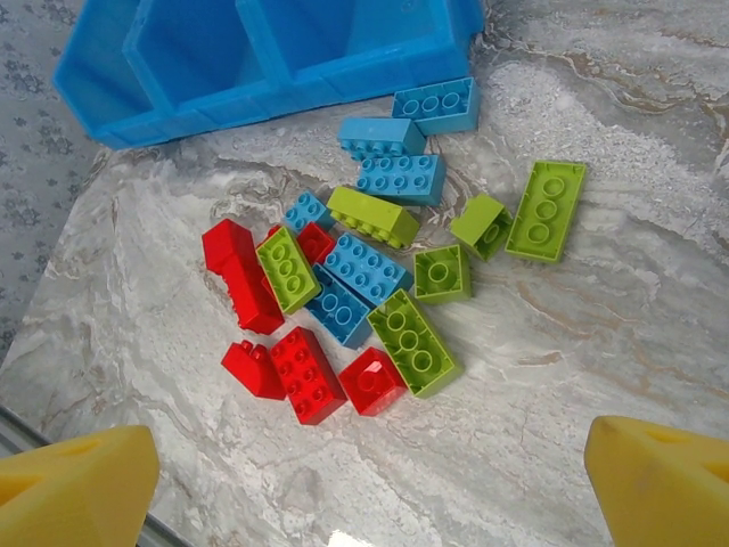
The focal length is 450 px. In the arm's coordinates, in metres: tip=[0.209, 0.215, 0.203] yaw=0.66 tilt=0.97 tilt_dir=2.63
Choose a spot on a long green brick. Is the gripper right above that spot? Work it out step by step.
Long green brick: pixel (426, 365)
Spot straight below the gripper: (542, 459)
Error right in the image ~ -0.057 m
Error up in the image ~ 0.057 m
Image right, in the arm's axes = (cos(yaw), sin(yaw)) = (cos(0.66), sin(0.66)) = (0.790, 0.613)
Image up, in the arm's axes = (-sin(yaw), cos(yaw)) = (-0.613, 0.790)
Move = error right * image right + error up * image up = -0.057 * (0.790, 0.613) + 0.057 * (-0.613, 0.790) = (-0.080, 0.010) m
Target = tip + move = (0.209, 0.215) + (-0.080, 0.010) = (0.129, 0.225) m
Distance to move = sqrt((-0.080)**2 + 0.010**2) = 0.081 m
Lined up (within 0.02 m)? 0.081 >= 0.02, so no
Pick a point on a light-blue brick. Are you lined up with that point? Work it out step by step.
Light-blue brick: pixel (408, 179)
Spot straight below the gripper: (542, 459)
Error right in the image ~ -0.055 m
Error up in the image ~ 0.190 m
Image right, in the arm's axes = (cos(yaw), sin(yaw)) = (cos(0.66), sin(0.66)) = (0.790, 0.613)
Image up, in the arm's axes = (-sin(yaw), cos(yaw)) = (-0.613, 0.790)
Move = error right * image right + error up * image up = -0.055 * (0.790, 0.613) + 0.190 * (-0.613, 0.790) = (-0.160, 0.116) m
Target = tip + move = (0.209, 0.215) + (-0.160, 0.116) = (0.049, 0.331) m
Distance to move = sqrt((-0.160)**2 + 0.116**2) = 0.198 m
Lined up (within 0.02 m)? 0.198 >= 0.02, so no
